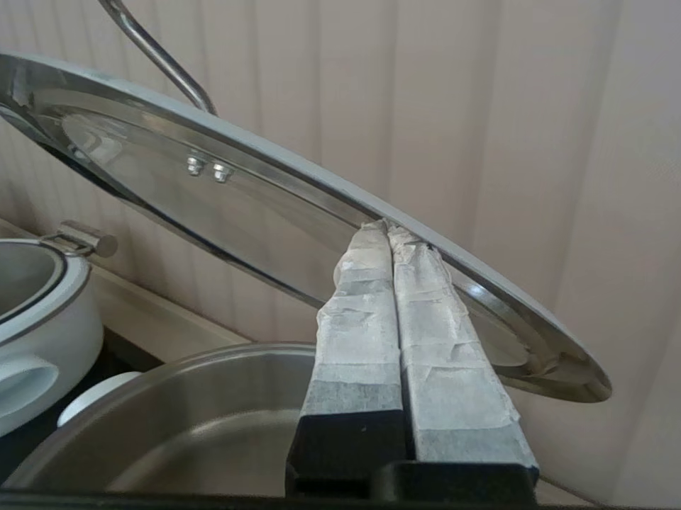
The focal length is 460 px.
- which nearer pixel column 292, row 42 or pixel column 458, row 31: pixel column 458, row 31
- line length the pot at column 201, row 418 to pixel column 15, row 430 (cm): 22.3
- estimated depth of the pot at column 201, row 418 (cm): 42.6
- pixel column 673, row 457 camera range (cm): 32.5
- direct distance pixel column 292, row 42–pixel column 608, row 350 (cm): 35.5
